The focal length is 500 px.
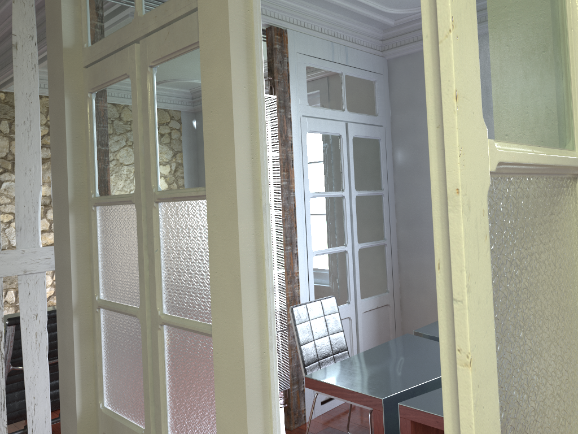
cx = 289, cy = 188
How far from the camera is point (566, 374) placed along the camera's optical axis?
2.26 ft

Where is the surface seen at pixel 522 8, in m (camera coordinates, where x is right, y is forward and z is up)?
(0.30, 0.64, 0.23)

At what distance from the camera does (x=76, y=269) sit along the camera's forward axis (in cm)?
210

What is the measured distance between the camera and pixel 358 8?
3.79m

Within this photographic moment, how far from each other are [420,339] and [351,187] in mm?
1350

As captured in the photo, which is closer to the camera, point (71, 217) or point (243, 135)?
point (243, 135)

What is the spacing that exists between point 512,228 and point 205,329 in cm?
118

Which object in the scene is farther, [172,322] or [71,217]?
[71,217]

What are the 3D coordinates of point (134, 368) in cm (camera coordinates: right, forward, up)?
(-59, 192, -69)

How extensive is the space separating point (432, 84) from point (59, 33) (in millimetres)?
2064

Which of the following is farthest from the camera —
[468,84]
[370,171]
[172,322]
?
[370,171]

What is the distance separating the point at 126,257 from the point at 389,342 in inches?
71.9

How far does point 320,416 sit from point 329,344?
0.78 m

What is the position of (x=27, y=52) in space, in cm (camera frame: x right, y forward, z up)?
(-126, 241, 66)

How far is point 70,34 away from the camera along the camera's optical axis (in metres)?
2.14

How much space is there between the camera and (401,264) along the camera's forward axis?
4.42m

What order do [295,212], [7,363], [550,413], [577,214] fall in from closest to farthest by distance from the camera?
[550,413], [577,214], [7,363], [295,212]

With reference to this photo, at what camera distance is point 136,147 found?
6.07ft

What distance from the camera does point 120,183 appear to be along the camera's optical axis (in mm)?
1971

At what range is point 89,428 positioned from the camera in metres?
2.11

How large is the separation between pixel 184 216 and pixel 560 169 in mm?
1212

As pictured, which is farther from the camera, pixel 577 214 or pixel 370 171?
pixel 370 171

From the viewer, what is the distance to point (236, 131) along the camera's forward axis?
1.33 metres
